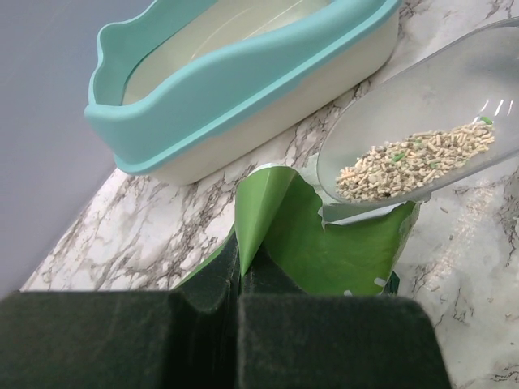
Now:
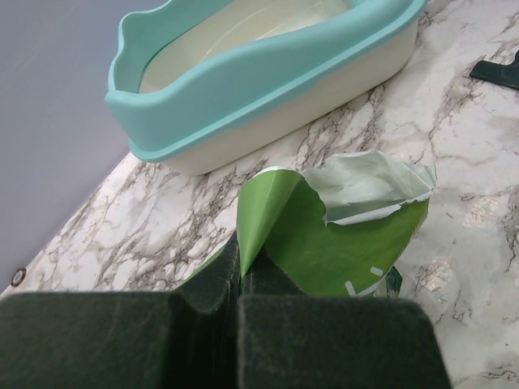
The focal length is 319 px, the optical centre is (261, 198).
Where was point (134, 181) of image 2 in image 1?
[124, 195]
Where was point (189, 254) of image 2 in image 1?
[181, 266]
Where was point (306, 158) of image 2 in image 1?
[294, 160]
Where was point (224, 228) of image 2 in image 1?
[215, 238]
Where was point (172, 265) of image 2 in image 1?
[165, 279]
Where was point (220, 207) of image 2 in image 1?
[210, 216]
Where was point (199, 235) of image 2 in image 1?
[191, 246]
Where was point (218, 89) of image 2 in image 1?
[198, 96]
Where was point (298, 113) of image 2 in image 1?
[282, 114]
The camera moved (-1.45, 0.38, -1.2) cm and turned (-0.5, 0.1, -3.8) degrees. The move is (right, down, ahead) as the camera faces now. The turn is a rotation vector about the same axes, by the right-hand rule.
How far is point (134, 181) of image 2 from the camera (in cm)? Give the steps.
Same point in image 1: (124, 195)
Lens distortion: small
Without the rotation = (124, 195) rotated by (0.5, -0.1, 3.8) degrees = (124, 183)
Shift in x = 124 - 134 = -10 px
Pixels from centre = 124 - 261 = -137 px
Depth = (focal length * move right - pixels from centre * move ahead) / shift = (319 * (-1.45) - (-137) * (-1.2)) / (-10) = (-462.55 - 164.4) / (-10) = -626.95 / (-10) = 62.7 cm
